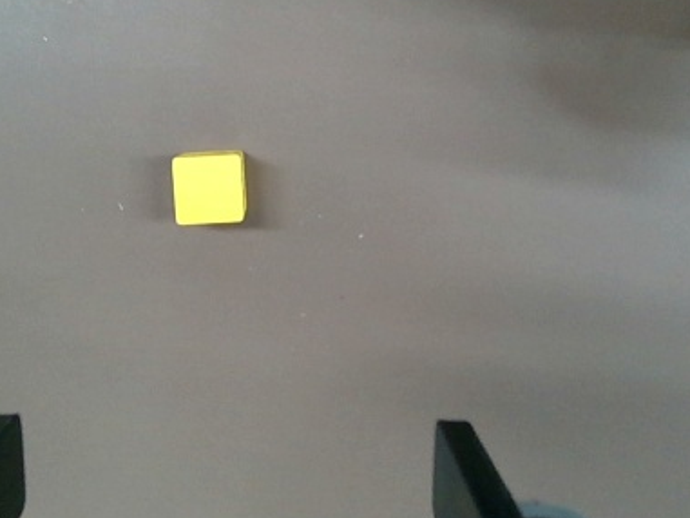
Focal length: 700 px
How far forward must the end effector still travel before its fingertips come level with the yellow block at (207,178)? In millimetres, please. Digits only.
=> 346
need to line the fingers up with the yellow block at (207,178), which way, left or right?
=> left
